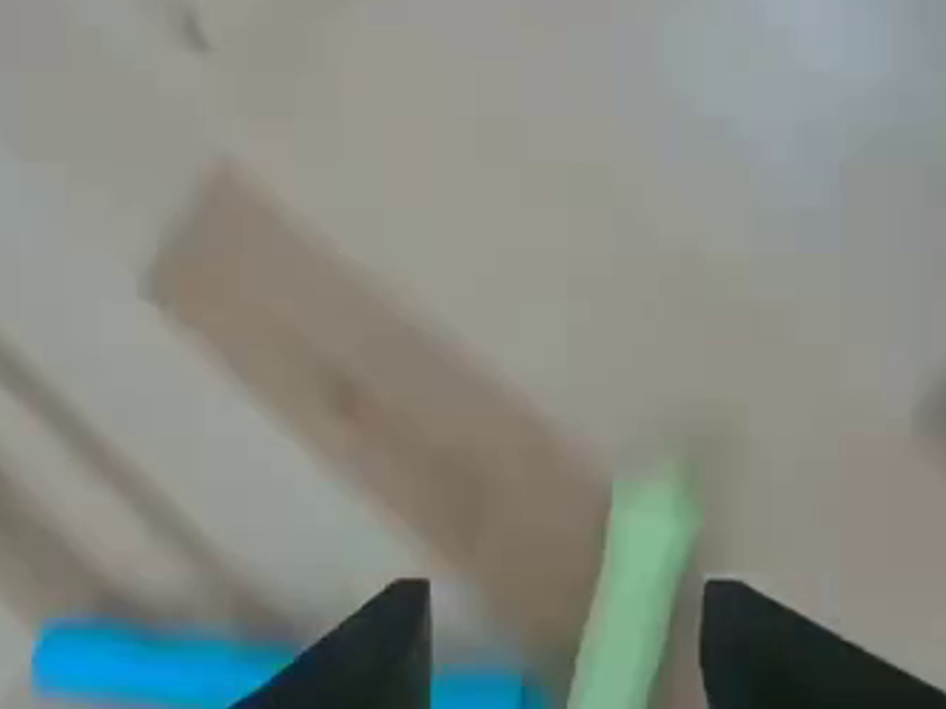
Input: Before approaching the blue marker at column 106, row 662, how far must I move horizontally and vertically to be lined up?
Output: Left 10.2 cm / down 6.9 cm.
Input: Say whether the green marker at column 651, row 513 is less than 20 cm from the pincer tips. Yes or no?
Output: Yes.
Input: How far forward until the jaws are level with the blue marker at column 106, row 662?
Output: 9.4 cm.
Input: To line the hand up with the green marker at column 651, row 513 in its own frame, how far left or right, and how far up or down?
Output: Right 2.4 cm / down 2.4 cm.
